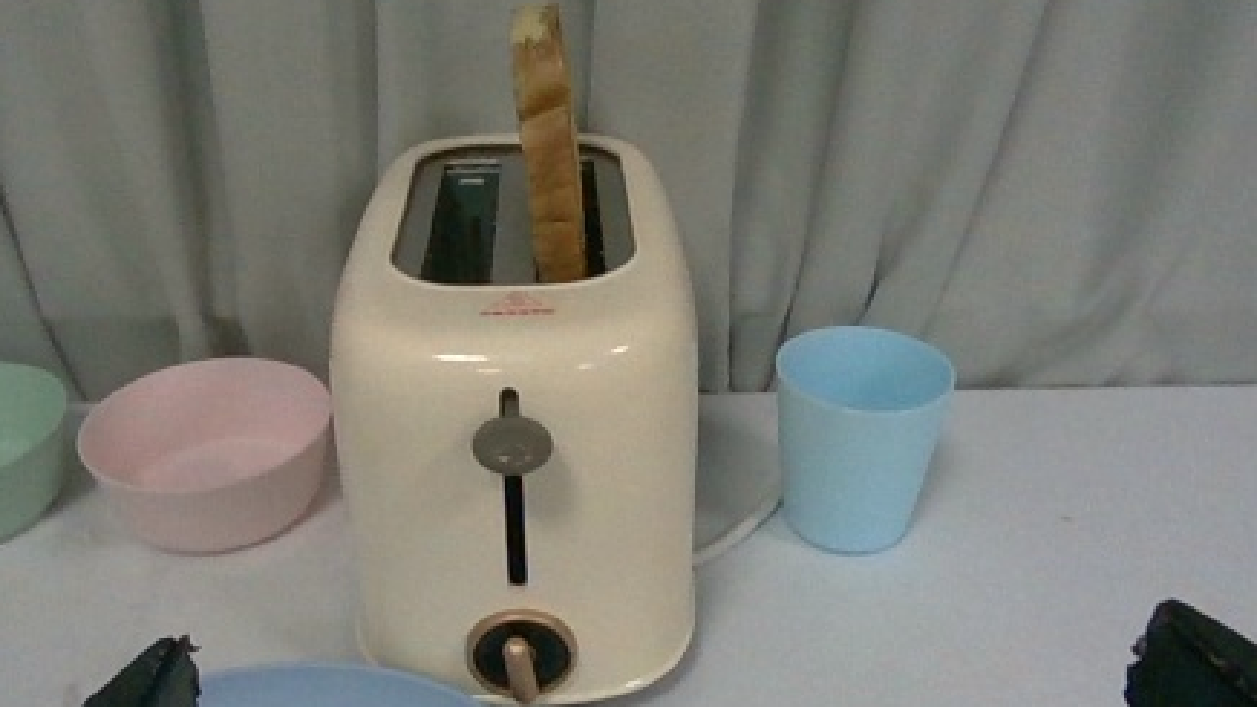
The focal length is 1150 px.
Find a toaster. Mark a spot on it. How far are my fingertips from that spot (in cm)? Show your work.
Where the fingertips would meet: pixel (616, 644), depth: about 10.0 cm
Toaster: pixel (514, 414), depth: about 36.4 cm
Ahead = object depth - fingertip depth = 36.4 - 10.0 = 26.4 cm
Right of the fingertips: about -1.2 cm
Down from the fingertips: about -1.4 cm
Total distance = sqrt(ahead^2 + right^2 + down^2) = sqrt(26.4^2 + (-1.2)^2 + (-1.4)^2) = 26.5 cm
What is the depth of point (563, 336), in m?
0.367
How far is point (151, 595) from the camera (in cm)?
50.6
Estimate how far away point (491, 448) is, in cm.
35.5
